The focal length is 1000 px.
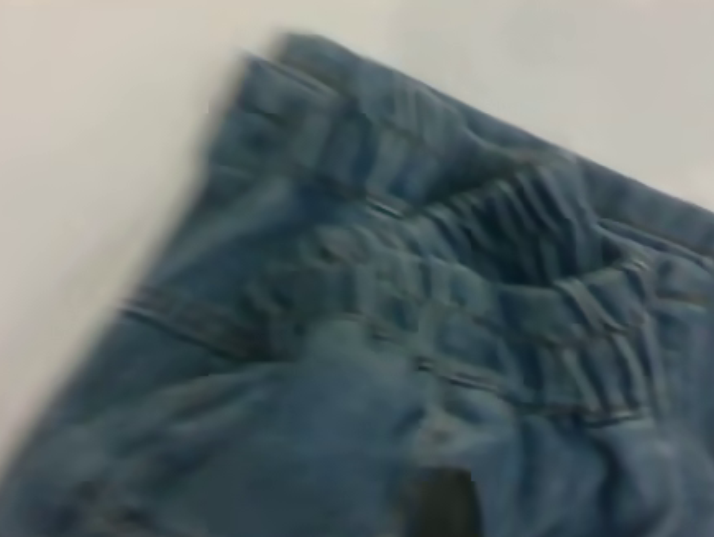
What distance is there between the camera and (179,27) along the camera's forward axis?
454 mm

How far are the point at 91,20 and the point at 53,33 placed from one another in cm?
1.7

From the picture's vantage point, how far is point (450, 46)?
448 mm

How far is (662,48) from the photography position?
460 mm

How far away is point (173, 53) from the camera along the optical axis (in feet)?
1.47

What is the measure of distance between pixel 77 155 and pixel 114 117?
0.074 ft

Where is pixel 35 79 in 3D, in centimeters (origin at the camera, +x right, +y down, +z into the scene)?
(-13.8, -8.1, 44.2)

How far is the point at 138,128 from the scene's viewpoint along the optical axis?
1.428 feet

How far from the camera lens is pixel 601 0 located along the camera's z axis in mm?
466

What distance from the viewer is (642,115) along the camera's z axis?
0.45 m

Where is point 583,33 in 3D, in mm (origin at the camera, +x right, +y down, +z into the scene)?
(102, -106, 458)

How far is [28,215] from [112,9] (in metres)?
0.10

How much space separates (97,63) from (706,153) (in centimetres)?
26.8

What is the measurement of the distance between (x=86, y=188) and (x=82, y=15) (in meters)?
0.08

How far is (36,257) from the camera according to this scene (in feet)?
1.36

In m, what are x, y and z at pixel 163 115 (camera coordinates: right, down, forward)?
(-0.083, -0.066, 0.438)

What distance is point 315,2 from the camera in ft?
1.50
